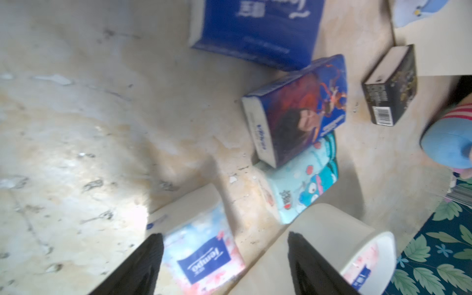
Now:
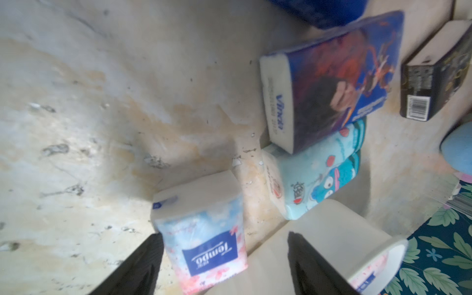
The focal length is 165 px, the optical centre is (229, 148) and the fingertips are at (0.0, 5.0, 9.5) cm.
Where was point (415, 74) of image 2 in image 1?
[372, 90]
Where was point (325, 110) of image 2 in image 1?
[295, 132]
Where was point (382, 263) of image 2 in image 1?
[373, 256]
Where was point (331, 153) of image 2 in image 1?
[309, 163]
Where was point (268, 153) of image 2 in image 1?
[258, 168]
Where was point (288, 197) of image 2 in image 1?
[278, 203]
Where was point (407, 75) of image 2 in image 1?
[367, 91]
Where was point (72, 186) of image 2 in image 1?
[104, 212]
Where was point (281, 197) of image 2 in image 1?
[273, 204]
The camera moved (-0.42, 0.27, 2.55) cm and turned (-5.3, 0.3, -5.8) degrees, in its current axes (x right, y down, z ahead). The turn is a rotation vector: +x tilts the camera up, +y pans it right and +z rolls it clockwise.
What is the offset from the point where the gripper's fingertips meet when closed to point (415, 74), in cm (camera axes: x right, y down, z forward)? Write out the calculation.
Same point in image 1: (372, 90)
Lens distortion: small
Corrected for the turn = (372, 90) rotated by (5.3, -0.3, 5.8) degrees = (381, 88)
Disparity in x = 381 - 415 = -34 px
Pixels from centre = 381 - 229 = 152 px
Depth = (focal length * move right - pixels from centre * move ahead) / disparity = (165 * (-0.42) - 152 * 2.55) / (-34) = (-69.3 - 387.6) / (-34) = -456.9 / (-34) = 13.4 cm
Right of the camera: about 15.2 cm
Down from the camera: about -5.6 cm
Offset = (right, down, depth) - fingertips = (15.2, -5.6, 13.4) - (0.0, 5.0, 9.5) = (15.2, -10.6, 3.9) cm
Between the fingers? no
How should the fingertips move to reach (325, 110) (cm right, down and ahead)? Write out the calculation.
Same point in image 1: (295, 132)
Lens distortion: small
Corrected for the turn = (295, 132) rotated by (5.3, -0.3, 5.8) degrees = (297, 123)
Disparity in x = 297 - 325 = -28 px
Pixels from centre = 297 - 229 = 68 px
Depth = (focal length * move right - pixels from centre * move ahead) / disparity = (165 * (-0.42) - 68 * 2.55) / (-28) = (-69.3 - 173.4) / (-28) = -242.7 / (-28) = 8.7 cm
Right of the camera: about 5.1 cm
Down from the camera: about -1.8 cm
Offset = (right, down, depth) - fingertips = (5.1, -1.8, 8.7) - (0.0, 5.0, 9.5) = (5.1, -6.8, -0.8) cm
Between the fingers? no
